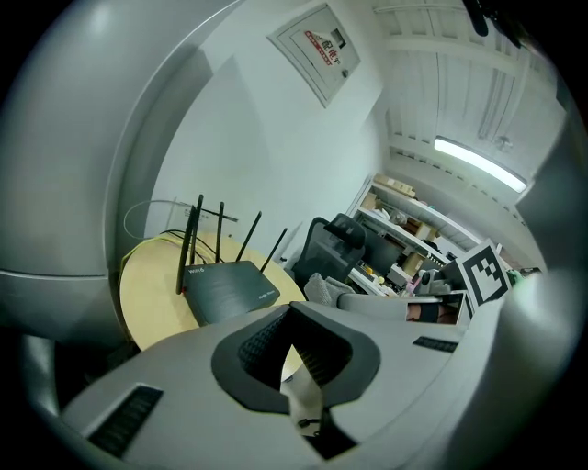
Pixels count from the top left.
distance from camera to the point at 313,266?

roughly 104.2 centimeters

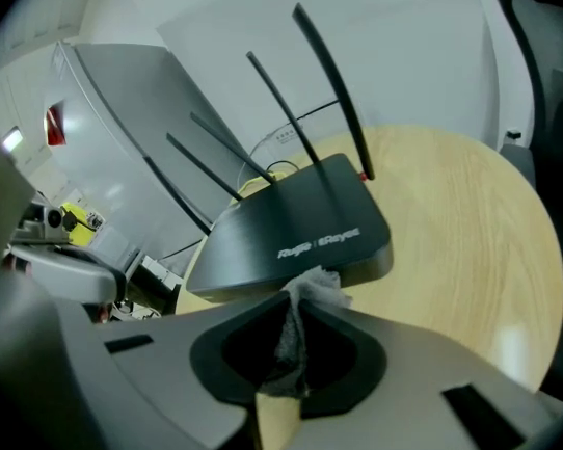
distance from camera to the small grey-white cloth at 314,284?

roughly 11.4 centimeters

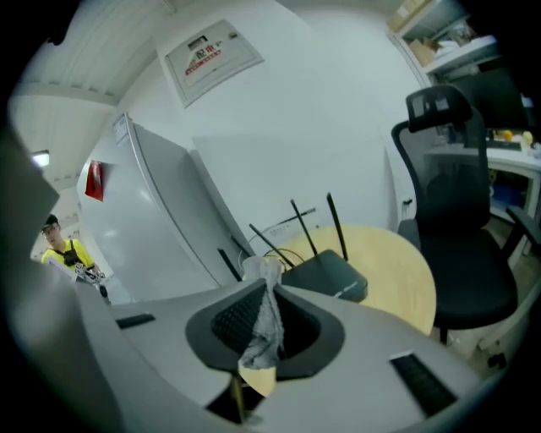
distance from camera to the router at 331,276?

roughly 27.6 centimeters

